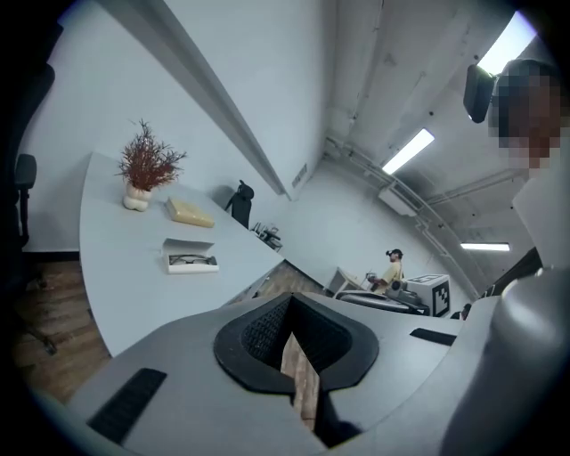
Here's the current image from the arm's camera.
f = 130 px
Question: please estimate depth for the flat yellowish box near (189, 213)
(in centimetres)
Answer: I'd say 53.1 centimetres.

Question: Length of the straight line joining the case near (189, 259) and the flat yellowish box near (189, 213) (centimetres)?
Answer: Approximately 30.8 centimetres.

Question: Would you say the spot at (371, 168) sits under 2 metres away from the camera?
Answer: No

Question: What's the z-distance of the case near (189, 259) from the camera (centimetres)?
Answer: Approximately 32.7 centimetres.

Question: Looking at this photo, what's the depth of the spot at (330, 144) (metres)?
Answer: 2.966 metres.

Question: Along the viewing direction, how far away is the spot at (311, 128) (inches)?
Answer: Around 77.0 inches.

